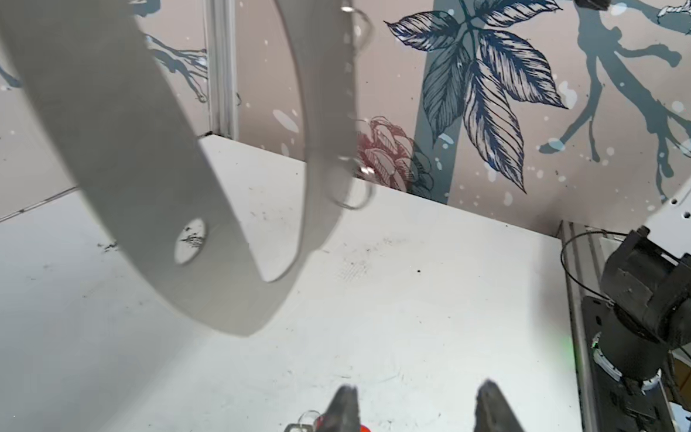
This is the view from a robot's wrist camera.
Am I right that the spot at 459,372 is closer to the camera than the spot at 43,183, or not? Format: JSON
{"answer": true}
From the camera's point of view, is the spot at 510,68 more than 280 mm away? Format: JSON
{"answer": true}
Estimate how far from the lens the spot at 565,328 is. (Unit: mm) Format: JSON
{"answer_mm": 470}
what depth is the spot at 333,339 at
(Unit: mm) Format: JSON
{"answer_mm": 444}
